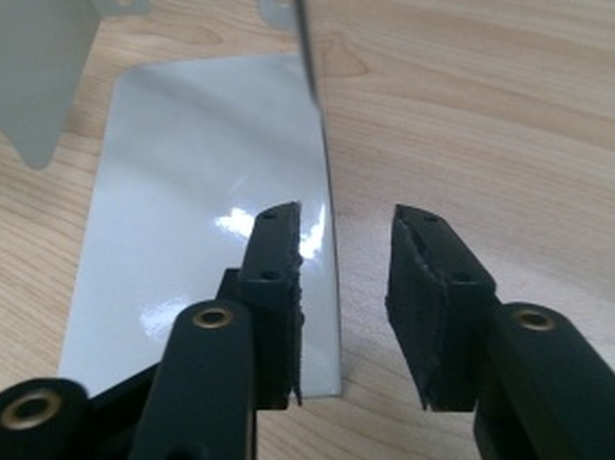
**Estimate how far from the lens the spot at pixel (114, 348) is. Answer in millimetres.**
147 mm

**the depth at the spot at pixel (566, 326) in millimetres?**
70 mm

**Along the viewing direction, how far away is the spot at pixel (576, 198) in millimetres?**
153 mm

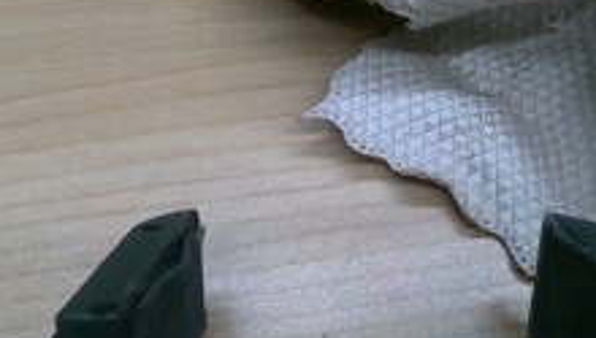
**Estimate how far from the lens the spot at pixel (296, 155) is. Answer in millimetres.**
127 mm

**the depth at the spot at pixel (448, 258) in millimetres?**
112 mm

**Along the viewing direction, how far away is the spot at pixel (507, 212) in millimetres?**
118 mm

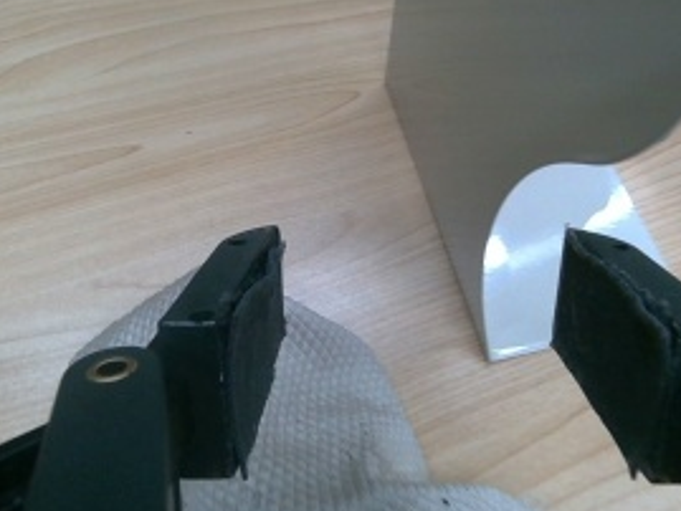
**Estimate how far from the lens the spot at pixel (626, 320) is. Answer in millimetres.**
78 mm

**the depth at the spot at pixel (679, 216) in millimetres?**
224 mm

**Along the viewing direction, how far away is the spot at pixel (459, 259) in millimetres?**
200 mm

